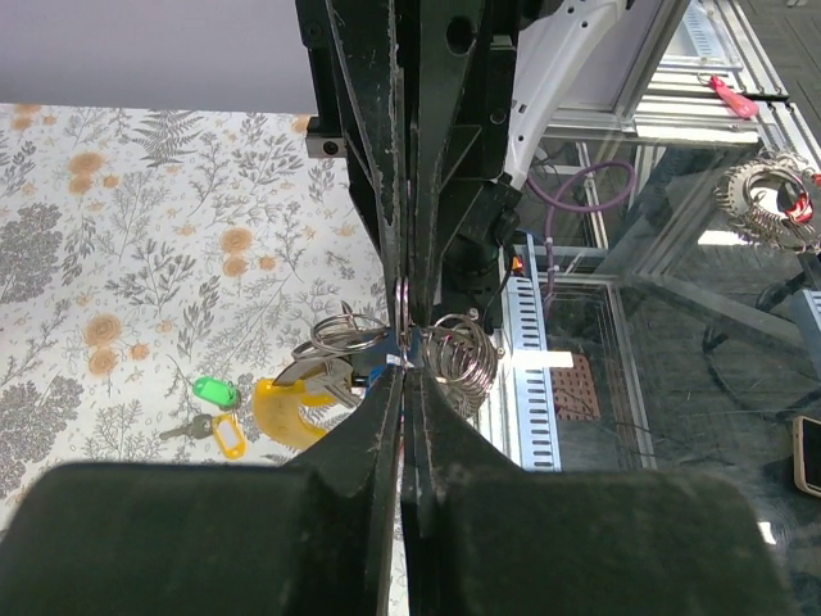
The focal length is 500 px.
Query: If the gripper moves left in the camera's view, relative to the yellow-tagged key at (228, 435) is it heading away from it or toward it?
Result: Toward it
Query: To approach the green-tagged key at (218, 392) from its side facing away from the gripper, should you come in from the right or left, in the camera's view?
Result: Left
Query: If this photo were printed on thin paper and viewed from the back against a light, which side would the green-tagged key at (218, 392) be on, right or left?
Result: Right
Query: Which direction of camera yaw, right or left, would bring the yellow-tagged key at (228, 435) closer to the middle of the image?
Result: Left
